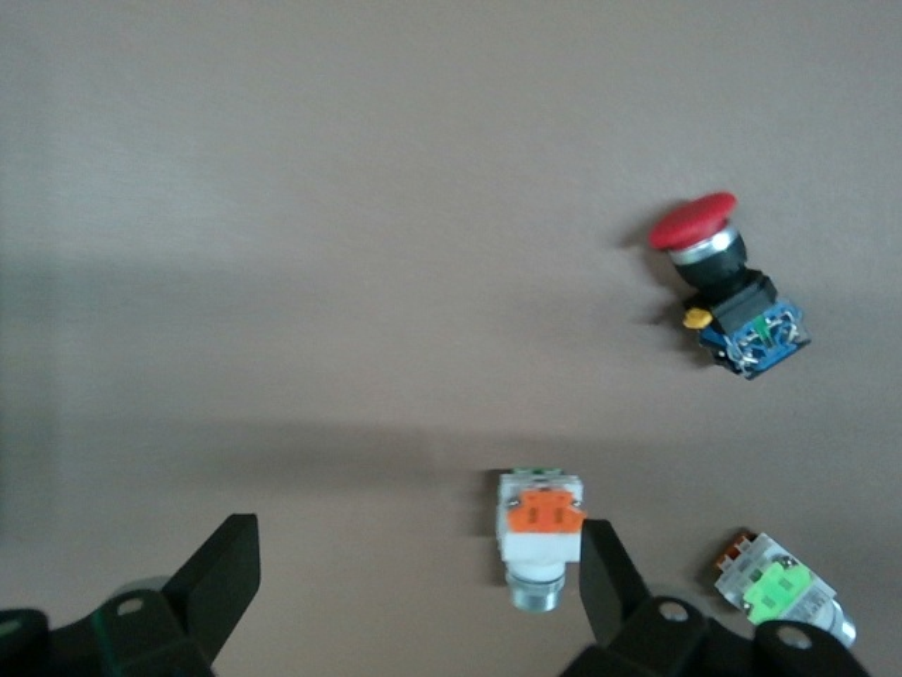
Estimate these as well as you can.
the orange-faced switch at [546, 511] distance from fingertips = 9.6 centimeters.
